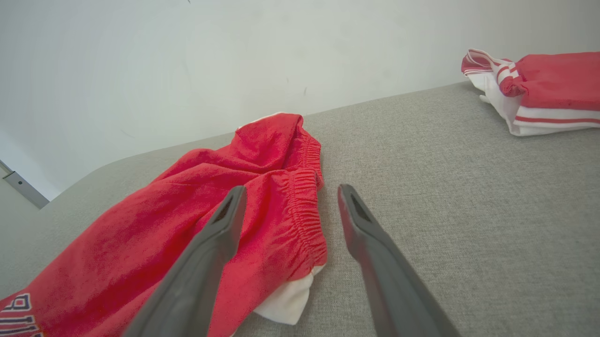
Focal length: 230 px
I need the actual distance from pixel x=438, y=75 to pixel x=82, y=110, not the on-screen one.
~1.004 m
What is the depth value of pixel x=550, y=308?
~0.109 m
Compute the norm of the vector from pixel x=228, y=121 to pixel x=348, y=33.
~0.371 m
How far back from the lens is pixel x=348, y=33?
~0.478 m
